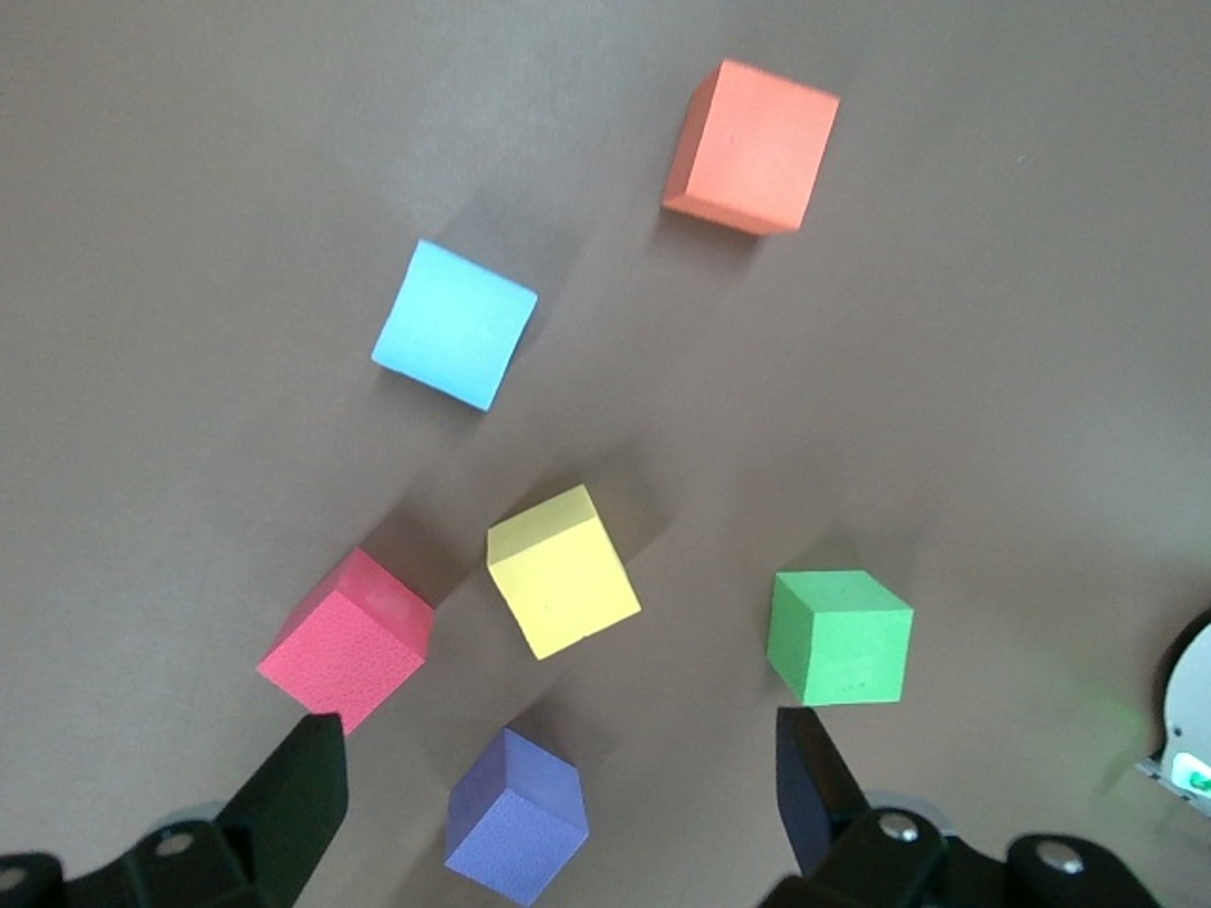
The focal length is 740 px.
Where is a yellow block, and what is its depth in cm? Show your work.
Pixel: (557, 568)
Opposite edges: (529, 511), (587, 634)
Size in the image = √((587 - 529)² + (634 - 511)²) = 136 px
Actual size ≈ 7.6 cm
Distance from the camera = focal length × actual size / size in the image = 740 × 7.6 / 136 = 41.4 cm
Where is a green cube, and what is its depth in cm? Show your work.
Pixel: (839, 625)
Opposite edges: (769, 638), (909, 638)
Size in the image = 909 - 769 = 140 px
Actual size ≈ 8.4 cm
Distance from the camera = focal length × actual size / size in the image = 740 × 8.4 / 140 = 44.4 cm
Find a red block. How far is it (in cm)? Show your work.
Pixel: (351, 644)
Opposite edges: (303, 703), (402, 584)
Size in the image = √((402 - 303)² + (703 - 584)²) = 155 px
Actual size ≈ 8.0 cm
Distance from the camera = focal length × actual size / size in the image = 740 × 8.0 / 155 = 38.2 cm
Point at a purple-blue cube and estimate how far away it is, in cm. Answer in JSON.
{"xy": [519, 823], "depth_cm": 41.3}
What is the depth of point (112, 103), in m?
0.349
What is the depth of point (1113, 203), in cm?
44.0
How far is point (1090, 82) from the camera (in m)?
0.420
